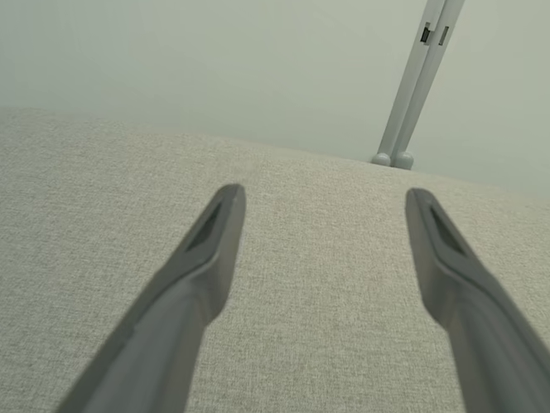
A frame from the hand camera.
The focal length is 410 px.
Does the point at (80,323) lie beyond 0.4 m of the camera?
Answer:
Nope.
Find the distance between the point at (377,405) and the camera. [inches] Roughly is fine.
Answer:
9 in.
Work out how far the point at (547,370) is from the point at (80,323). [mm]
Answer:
236 mm.
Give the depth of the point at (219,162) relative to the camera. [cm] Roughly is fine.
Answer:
40 cm.
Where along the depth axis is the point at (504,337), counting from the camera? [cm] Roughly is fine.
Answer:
6 cm.
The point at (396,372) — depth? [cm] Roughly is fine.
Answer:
24 cm.
